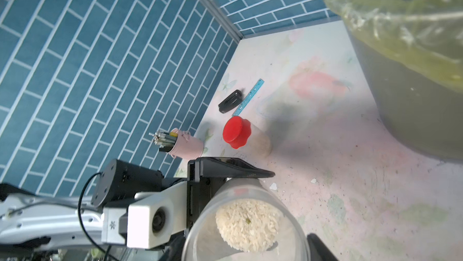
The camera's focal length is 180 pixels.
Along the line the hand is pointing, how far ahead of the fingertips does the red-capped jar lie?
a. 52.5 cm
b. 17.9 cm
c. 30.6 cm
c
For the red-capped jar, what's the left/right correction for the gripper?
0.6 cm to the right
